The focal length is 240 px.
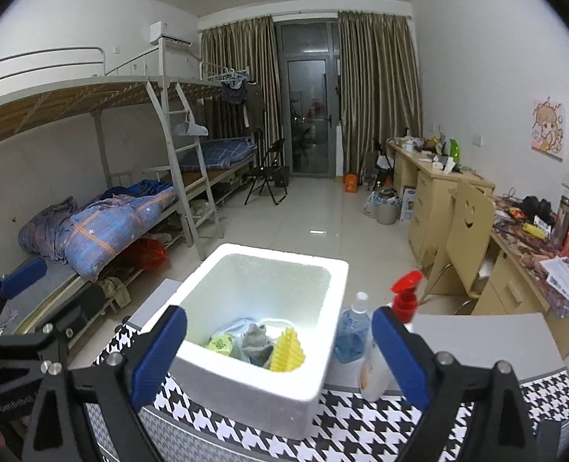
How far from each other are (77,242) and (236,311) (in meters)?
1.136

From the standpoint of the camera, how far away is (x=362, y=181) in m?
3.302

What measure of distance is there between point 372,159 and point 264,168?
1401 mm

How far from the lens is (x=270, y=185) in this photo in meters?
3.443

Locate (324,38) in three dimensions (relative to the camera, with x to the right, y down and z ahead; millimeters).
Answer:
(617, -2921, 2771)

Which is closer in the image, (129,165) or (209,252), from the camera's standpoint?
(209,252)

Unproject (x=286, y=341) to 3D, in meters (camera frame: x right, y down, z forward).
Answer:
(0.002, 0.104, 0.214)

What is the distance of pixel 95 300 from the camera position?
4.13 inches

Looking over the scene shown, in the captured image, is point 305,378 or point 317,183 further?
point 317,183

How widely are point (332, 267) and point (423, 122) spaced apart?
355.3 cm

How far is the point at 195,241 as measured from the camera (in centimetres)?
183.5

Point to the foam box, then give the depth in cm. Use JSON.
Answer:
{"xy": [278, 399], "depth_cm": 14.9}

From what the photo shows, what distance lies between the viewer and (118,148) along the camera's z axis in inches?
81.14

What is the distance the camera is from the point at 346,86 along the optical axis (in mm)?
2942

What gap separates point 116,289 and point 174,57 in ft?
10.455

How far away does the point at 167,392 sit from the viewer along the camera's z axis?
26.8cm

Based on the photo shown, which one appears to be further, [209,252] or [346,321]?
[209,252]

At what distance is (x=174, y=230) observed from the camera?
2.176 m
